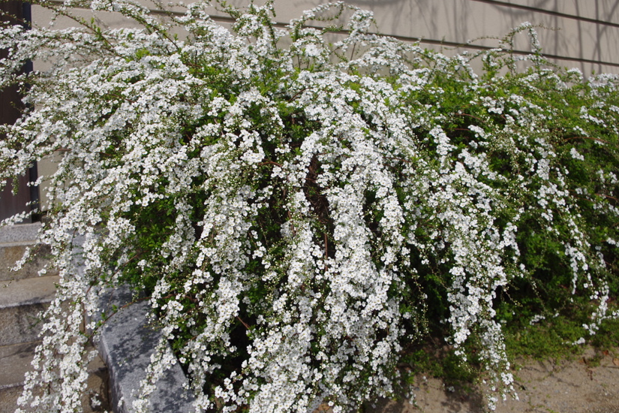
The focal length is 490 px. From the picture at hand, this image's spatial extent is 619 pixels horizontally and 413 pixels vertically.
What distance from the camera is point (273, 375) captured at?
209 cm

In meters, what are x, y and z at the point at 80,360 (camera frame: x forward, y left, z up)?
(2.12, 1.00, -0.67)

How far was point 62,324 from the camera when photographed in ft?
7.27

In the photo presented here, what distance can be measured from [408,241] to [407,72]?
5.68ft

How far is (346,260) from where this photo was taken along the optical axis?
2250 mm

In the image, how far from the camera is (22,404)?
6.85 ft

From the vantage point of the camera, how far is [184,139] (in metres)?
2.75

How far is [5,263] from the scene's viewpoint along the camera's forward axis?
3293 millimetres

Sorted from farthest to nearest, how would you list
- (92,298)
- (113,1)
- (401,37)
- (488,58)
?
(401,37) → (488,58) → (113,1) → (92,298)

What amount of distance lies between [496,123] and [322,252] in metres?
1.82

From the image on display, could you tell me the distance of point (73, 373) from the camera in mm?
2120

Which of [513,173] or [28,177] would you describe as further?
[28,177]

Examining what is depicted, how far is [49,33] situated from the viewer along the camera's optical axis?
309cm

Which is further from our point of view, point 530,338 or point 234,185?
point 530,338

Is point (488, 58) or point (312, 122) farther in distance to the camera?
point (488, 58)

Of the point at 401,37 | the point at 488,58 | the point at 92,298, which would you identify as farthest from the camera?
the point at 401,37

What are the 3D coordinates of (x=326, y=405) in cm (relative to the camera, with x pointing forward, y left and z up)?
(275, -9, -111)

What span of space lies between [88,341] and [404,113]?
213 centimetres

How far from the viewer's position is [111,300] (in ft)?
9.23

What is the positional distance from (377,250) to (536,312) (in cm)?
217

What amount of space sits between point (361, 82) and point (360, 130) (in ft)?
2.04

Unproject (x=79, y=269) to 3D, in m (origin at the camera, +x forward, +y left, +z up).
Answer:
(2.96, 1.40, -0.39)

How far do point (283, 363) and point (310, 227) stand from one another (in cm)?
64
